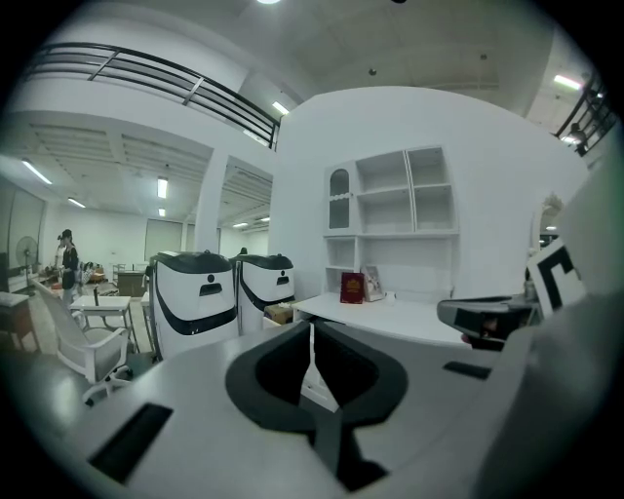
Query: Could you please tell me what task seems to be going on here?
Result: No clear task is under way, as the gripper does not appear to be holding or handling anything.
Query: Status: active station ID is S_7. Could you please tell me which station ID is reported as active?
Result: The active station ID is S_7.
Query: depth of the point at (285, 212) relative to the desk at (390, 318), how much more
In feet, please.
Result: Approx. 4 feet
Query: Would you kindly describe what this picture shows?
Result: A fisheye view from a gripper shows a large white indoor space with a desk and shelves against a wall, two white and dark machines, an office chair, and a person standing in the background on the left.
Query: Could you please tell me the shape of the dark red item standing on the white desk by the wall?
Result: It looks rectangular.
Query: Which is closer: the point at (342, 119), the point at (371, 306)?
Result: The point at (371, 306)
